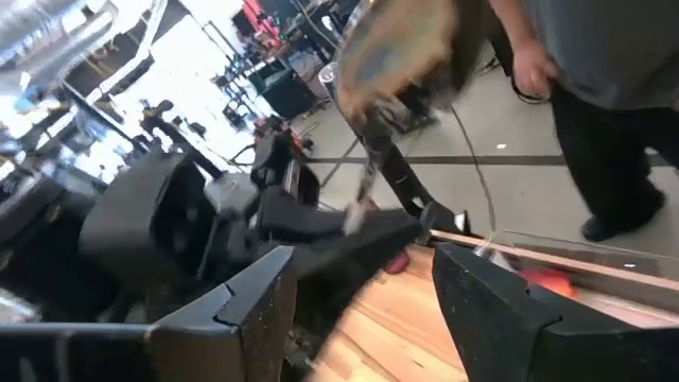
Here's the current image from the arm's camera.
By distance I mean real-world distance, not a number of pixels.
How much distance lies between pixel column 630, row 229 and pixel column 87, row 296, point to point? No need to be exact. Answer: Roughly 152 centimeters.
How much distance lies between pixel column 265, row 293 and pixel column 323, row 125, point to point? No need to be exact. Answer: Roughly 416 centimeters.
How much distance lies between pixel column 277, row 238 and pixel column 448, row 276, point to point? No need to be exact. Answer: Roughly 11 centimeters.
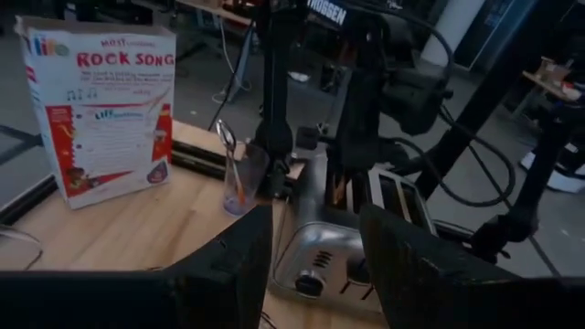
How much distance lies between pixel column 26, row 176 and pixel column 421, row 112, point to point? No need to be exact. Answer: Roughly 210 centimeters.
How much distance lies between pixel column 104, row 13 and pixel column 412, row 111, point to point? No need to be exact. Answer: Roughly 304 centimeters.
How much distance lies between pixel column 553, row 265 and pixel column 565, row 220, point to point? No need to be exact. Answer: Roughly 103 centimeters.
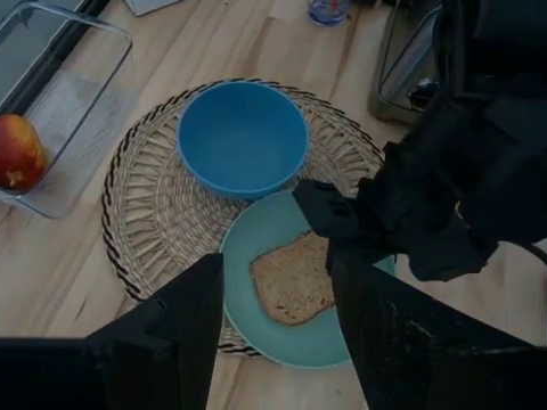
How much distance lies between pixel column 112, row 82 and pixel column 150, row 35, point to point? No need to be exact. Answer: Roughly 11 centimeters.
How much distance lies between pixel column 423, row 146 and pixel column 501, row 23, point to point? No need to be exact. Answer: Roughly 9 centimeters.
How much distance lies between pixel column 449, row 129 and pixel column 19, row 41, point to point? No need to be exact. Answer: Roughly 53 centimeters.
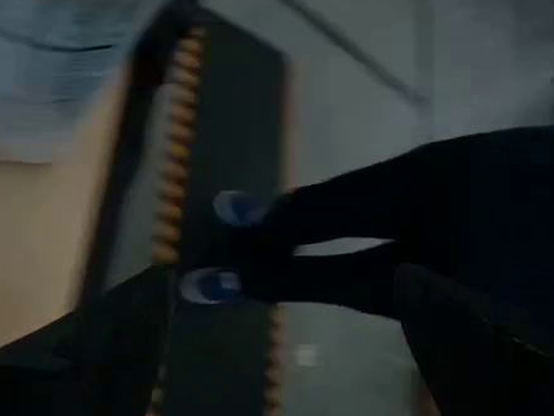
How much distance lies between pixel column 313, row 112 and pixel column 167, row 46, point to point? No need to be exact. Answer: Roughly 144 centimeters.
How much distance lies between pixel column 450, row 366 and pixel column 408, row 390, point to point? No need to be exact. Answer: Roughly 208 centimeters.
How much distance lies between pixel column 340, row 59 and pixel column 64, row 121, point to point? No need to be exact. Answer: Roughly 182 centimeters.
